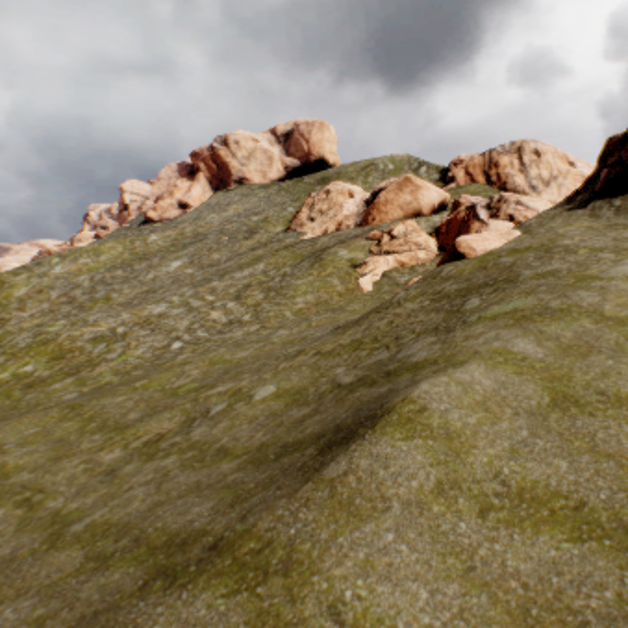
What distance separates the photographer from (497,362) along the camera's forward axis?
11927 mm

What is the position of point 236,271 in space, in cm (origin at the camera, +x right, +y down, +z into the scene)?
(-674, -415, 5646)

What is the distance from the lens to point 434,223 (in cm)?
5633

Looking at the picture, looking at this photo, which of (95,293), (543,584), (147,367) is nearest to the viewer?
(543,584)

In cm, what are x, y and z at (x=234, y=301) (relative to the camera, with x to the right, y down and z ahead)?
(-558, -116, 4600)

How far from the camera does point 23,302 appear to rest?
6927 cm

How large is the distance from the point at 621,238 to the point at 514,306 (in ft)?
24.2

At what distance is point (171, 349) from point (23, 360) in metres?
10.7

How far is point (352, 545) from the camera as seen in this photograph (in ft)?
26.2

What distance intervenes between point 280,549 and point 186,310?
39629 mm

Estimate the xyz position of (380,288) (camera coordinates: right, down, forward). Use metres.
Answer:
(5.00, -1.97, 42.61)

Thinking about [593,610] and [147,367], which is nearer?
[593,610]

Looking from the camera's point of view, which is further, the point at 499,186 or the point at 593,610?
the point at 499,186

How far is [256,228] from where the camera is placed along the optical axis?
77.5m

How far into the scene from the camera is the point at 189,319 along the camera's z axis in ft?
145

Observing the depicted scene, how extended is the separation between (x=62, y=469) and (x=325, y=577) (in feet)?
47.2

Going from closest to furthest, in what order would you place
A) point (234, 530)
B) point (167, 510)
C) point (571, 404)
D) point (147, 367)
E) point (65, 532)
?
point (234, 530) → point (571, 404) → point (167, 510) → point (65, 532) → point (147, 367)

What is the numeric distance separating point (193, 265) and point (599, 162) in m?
48.8

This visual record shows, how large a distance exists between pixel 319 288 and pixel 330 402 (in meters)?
28.6

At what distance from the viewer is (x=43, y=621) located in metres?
10.1

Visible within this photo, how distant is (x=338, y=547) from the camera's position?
8013mm

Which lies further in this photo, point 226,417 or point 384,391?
point 226,417

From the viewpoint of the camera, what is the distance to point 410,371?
14.2 metres
